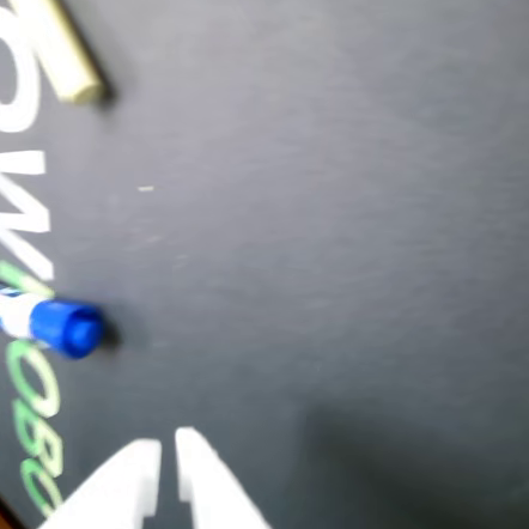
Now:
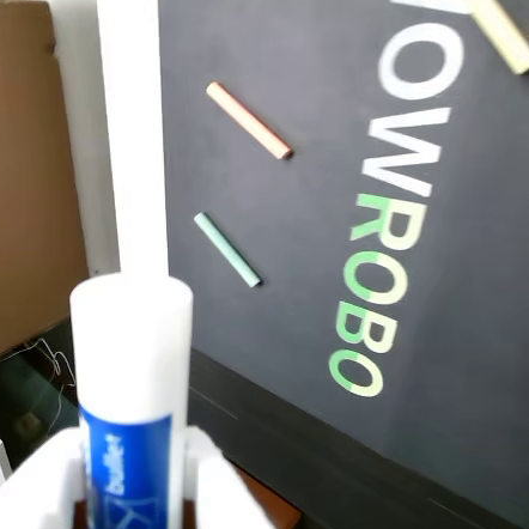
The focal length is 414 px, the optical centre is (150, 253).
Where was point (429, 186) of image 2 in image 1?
[49, 264]
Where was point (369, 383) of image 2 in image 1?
[54, 508]
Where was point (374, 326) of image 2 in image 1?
[46, 439]
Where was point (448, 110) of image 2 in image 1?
[42, 155]
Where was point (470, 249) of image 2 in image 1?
[99, 368]
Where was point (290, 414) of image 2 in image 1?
hidden
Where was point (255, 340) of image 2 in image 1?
out of view
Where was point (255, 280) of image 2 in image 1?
out of view
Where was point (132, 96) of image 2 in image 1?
out of view
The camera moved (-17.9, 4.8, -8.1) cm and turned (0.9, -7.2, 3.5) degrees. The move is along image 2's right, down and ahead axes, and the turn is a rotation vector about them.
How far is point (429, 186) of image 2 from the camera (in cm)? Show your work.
In image 1: (49, 264)
Lens distortion: small
Without the rotation = (49, 264) rotated by (-0.9, 7.2, -3.5) degrees = (104, 275)
Shift in x = 104 − 429 = -325 px
Pixels from centre = 104 − 150 = -46 px
Depth = (focal length × move right − pixels from centre × move ahead) ÷ shift = (414 × (-17.9) − (-46) × (-8.1)) ÷ (-325) = (-7410.6 − 372.6) ÷ (-325) = -7783.2 ÷ (-325) = 23.9 cm
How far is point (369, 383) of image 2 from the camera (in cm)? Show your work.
In image 1: (54, 508)
Lens distortion: small
Without the rotation = (54, 508) rotated by (-0.9, 7.2, -3.5) degrees = (123, 516)
Shift in x = 123 − 369 = -246 px
Pixels from centre = 123 − 150 = -27 px
Depth = (focal length × move right − pixels from centre × move ahead) ÷ shift = (414 × (-17.9) − (-27) × (-8.1)) ÷ (-246) = (-7410.6 − 218.7) ÷ (-246) = -7629.3 ÷ (-246) = 31.0 cm
